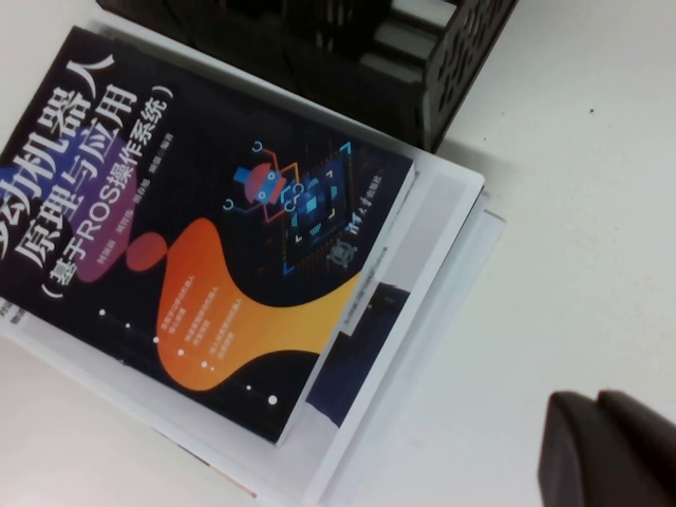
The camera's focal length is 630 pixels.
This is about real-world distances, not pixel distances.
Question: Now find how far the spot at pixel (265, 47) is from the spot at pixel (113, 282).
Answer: approximately 6.4 inches

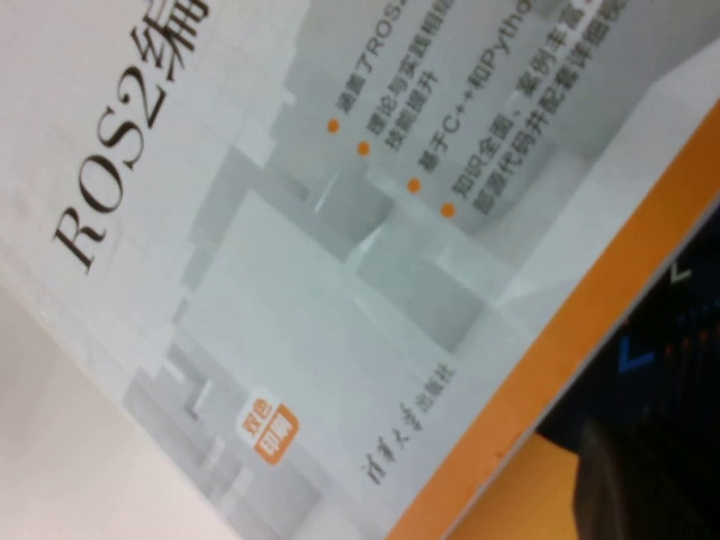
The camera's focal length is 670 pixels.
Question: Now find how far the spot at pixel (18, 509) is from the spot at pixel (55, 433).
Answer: approximately 1.7 inches

